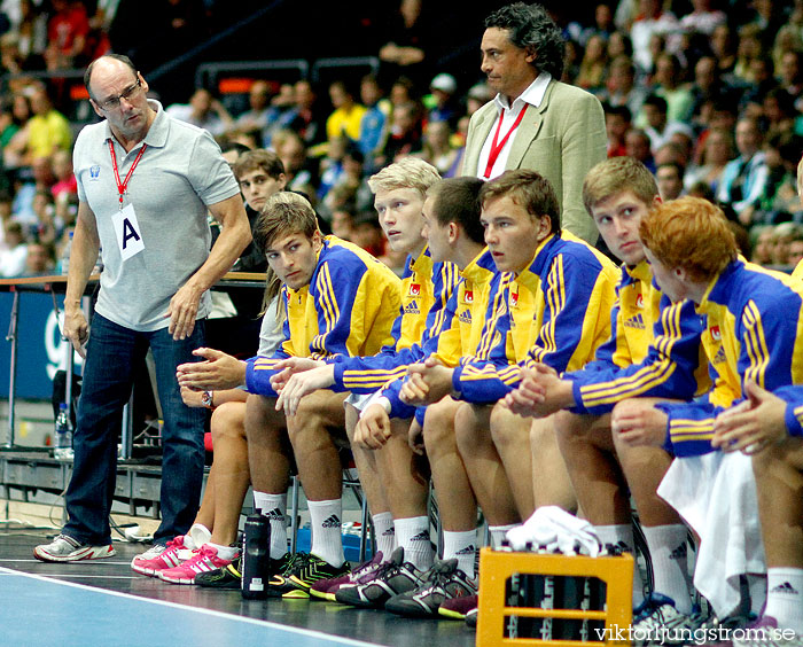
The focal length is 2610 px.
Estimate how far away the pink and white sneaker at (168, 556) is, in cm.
957.0
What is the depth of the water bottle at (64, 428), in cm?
1369.5
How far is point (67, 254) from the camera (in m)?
14.477
